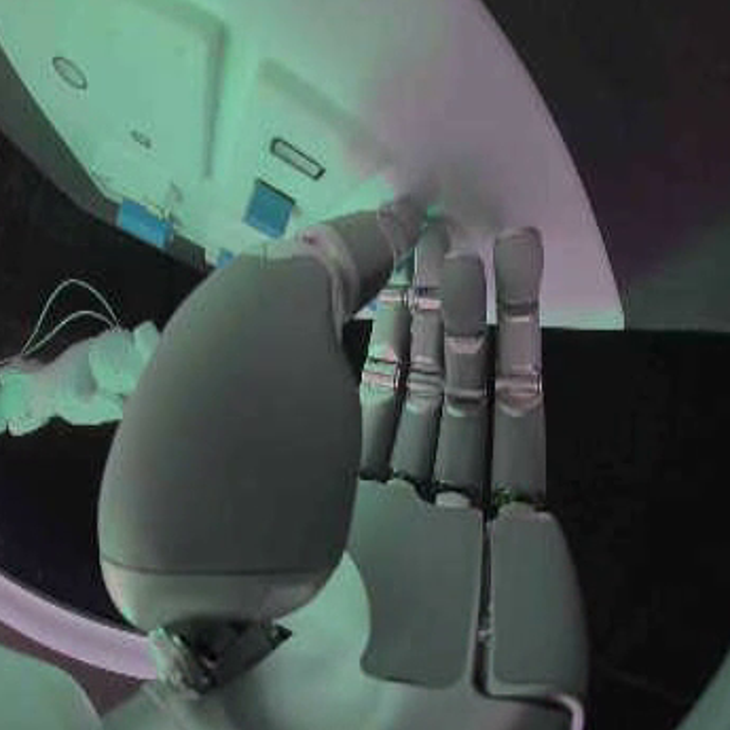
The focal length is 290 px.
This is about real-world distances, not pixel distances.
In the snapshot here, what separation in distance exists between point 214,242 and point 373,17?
0.251 m

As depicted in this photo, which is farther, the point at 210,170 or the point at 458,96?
the point at 210,170

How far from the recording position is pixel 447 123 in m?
0.079

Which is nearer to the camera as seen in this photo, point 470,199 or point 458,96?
point 458,96

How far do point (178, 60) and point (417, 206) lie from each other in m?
0.110

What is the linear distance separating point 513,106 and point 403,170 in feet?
0.162

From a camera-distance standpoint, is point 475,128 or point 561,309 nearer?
point 475,128

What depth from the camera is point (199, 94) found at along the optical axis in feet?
0.249

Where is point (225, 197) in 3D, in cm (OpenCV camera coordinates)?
(-9.2, -8.7, 16.1)

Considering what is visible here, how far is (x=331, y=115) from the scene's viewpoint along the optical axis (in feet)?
0.272

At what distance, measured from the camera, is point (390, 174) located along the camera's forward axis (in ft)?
0.357

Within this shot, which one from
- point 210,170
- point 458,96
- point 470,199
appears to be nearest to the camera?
point 458,96

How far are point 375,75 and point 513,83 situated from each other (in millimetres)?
42

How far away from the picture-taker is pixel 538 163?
80 millimetres

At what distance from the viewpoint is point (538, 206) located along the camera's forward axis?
96 mm

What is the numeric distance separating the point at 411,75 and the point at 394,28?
14mm

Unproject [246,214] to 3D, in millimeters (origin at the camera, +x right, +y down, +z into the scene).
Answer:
(-58, -58, 125)

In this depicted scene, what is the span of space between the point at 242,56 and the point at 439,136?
7.2 centimetres

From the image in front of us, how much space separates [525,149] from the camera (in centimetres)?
7.7

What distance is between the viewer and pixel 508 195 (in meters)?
0.098

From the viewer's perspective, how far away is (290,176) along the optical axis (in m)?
0.114

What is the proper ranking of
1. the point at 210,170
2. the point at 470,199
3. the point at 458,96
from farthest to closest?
1. the point at 210,170
2. the point at 470,199
3. the point at 458,96

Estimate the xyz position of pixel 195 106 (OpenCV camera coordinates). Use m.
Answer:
(-0.067, -0.082, 0.083)
